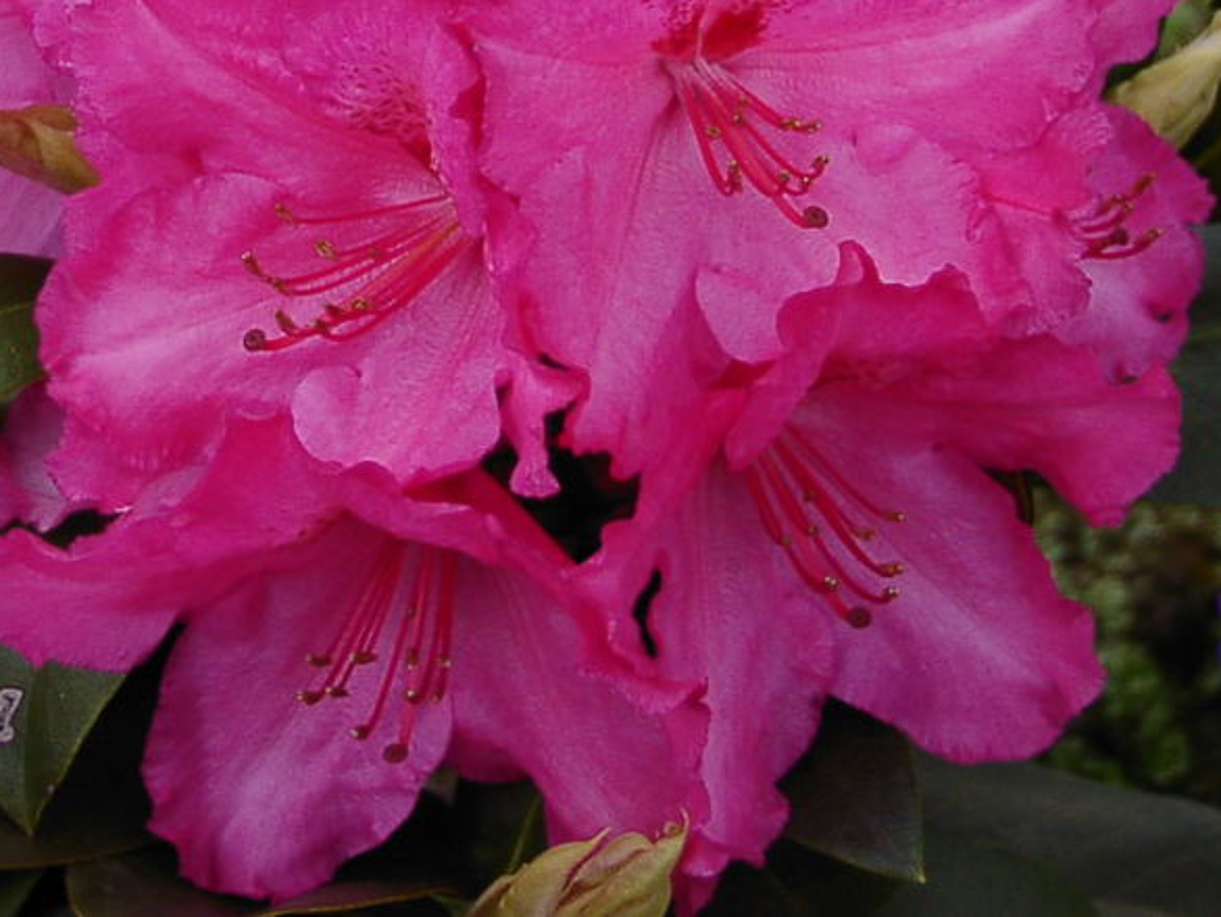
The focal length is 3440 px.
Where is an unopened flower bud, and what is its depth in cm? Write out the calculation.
Position in the image: (590, 880)
Edge pixels: (474, 907), (678, 861)
Span in pixels = sqrt((678 - 474)**2 + (907 - 861)**2) = 209 px
Physical span ~ 2.2 cm
Distance = focal length * physical span / span in pixels = 3440 * 2.2 / 209 = 36.2 cm
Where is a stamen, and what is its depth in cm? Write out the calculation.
Position in the image: (357, 267)
Edge pixels: (242, 332), (455, 217)
Span in pixels = sqrt((455 - 242)**2 + (332 - 217)**2) = 242 px
Physical span ~ 2.6 cm
Distance = focal length * physical span / span in pixels = 3440 * 2.6 / 242 = 37.0 cm
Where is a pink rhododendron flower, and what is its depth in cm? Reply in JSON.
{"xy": [346, 657], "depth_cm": 38.5}
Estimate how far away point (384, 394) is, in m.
0.355
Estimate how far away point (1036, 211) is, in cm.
35.0
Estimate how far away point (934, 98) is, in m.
0.351
